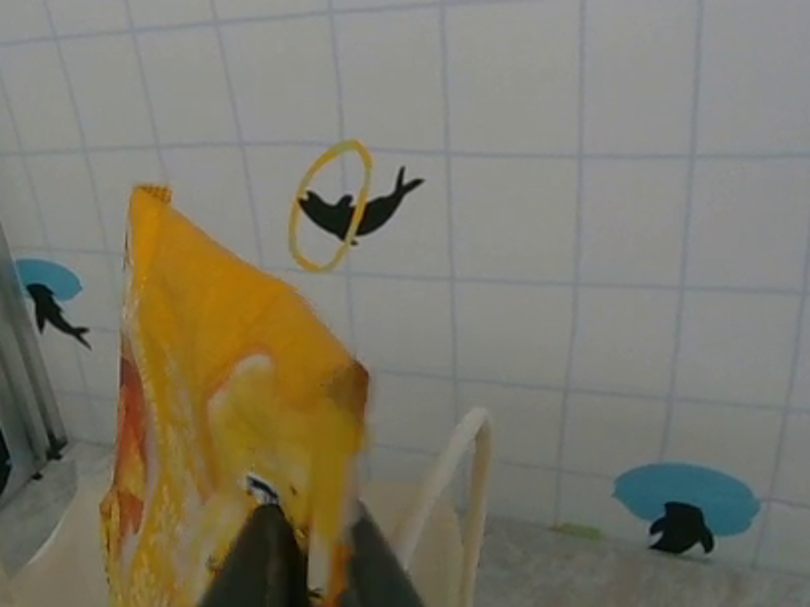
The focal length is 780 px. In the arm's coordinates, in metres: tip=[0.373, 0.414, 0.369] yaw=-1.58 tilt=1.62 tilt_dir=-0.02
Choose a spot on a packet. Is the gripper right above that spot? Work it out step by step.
Packet: pixel (203, 438)
Spot straight below the gripper: (308, 544)
Error right in the image ≈ -0.015 m
Error up in the image ≈ 0.020 m
Image right, in the arm's axes = (cos(yaw), sin(yaw)) = (cos(-1.58), sin(-1.58)) = (-0.009, -1.000)
Image up, in the arm's axes = (-sin(yaw), cos(yaw)) = (1.000, -0.009)
Move = error right × image right + error up × image up = -0.015 × (-0.009, -1.000) + 0.020 × (1.000, -0.009) = (0.020, 0.015) m
Target = tip + move = (0.373, 0.414) + (0.020, 0.015) = (0.393, 0.429) m
Distance to move = √(0.020² + 0.015²) = 0.025 m
Lined up (within 0.02 m)? 0.025 ≥ 0.02, so no
